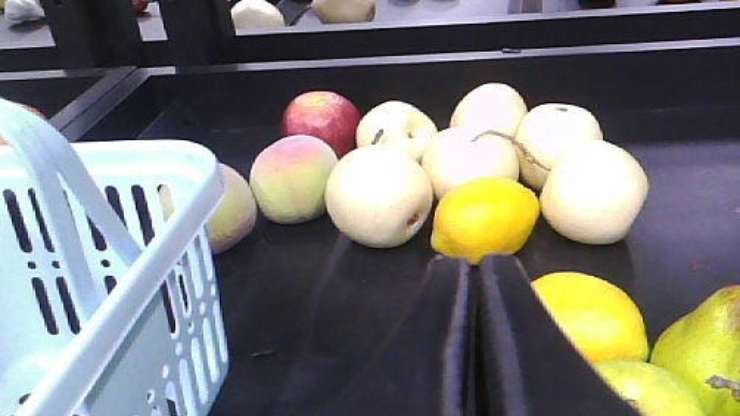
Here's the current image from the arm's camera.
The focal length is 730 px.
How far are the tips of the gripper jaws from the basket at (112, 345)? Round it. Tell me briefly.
Something like 24 centimeters.
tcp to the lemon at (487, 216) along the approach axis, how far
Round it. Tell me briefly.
Around 38 centimeters to go.
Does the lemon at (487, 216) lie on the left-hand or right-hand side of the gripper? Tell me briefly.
The lemon at (487, 216)? right.
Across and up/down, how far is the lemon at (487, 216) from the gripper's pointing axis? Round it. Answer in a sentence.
Go 2 centimeters right and 18 centimeters down.
